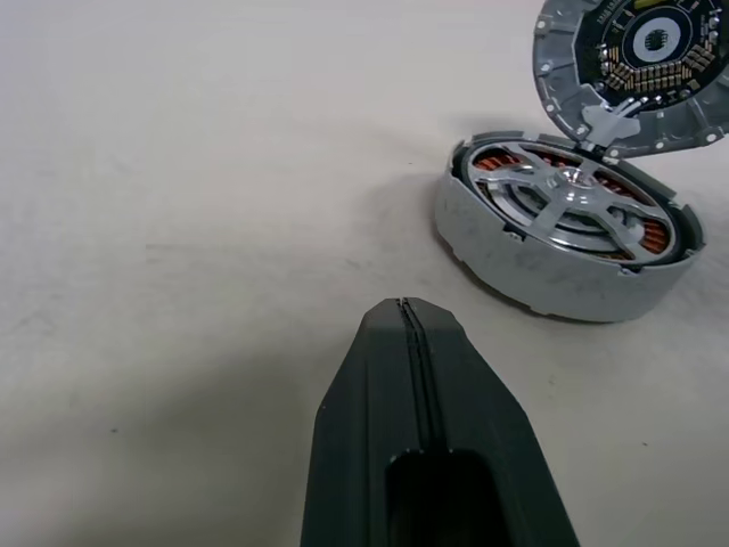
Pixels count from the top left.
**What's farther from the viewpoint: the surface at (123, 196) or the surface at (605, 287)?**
The surface at (123, 196).

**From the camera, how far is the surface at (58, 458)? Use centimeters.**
9.4 centimeters.

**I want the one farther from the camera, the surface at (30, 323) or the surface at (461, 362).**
The surface at (30, 323).

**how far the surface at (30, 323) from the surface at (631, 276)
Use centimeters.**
17.1 centimeters.

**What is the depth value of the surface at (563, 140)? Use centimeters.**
19.6 centimeters.

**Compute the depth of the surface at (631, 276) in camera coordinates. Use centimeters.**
13.4 centimeters.

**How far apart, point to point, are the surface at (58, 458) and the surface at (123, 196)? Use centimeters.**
10.1 centimeters.

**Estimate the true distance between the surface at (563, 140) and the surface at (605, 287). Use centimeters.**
8.7 centimeters.

